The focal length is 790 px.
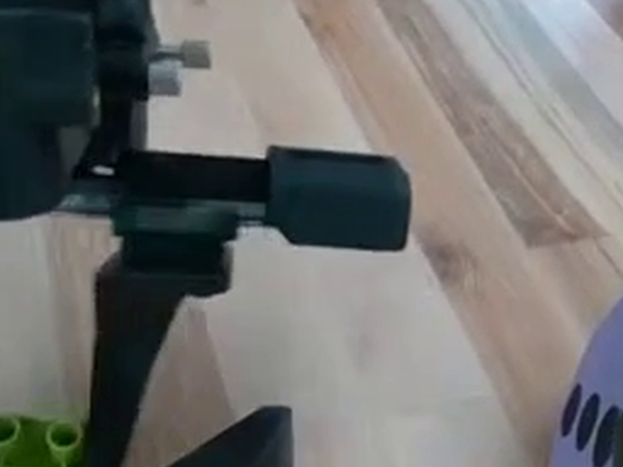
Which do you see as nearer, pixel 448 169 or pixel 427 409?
pixel 427 409

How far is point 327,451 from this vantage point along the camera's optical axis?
240 millimetres

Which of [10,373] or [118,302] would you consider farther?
[10,373]

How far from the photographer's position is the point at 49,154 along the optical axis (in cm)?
13.0

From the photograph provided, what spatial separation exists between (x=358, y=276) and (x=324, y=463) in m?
0.078

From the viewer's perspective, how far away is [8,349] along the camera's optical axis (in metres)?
0.254

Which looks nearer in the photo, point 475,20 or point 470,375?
point 470,375

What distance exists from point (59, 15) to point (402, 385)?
0.174 meters

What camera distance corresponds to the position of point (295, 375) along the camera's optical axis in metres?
0.258

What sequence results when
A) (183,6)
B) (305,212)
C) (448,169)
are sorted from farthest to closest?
(183,6) → (448,169) → (305,212)

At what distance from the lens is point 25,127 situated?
126 mm

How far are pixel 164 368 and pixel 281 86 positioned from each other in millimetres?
158

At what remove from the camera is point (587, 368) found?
0.752 ft

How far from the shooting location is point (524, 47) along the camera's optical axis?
16.37 inches

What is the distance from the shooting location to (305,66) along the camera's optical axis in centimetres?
37.8

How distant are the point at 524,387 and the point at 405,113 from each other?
0.149m

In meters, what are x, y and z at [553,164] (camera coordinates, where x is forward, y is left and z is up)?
(0.352, -0.109, 0.031)

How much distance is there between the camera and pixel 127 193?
7.17 inches

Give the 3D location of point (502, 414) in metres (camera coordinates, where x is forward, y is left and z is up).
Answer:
(0.256, -0.064, -0.060)

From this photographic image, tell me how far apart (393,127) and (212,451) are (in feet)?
0.919

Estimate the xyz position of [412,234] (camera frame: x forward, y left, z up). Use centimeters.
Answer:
(31.0, -4.0, -0.1)

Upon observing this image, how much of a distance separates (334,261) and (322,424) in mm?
69

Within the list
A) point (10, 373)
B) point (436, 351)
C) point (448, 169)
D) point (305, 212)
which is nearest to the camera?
point (305, 212)
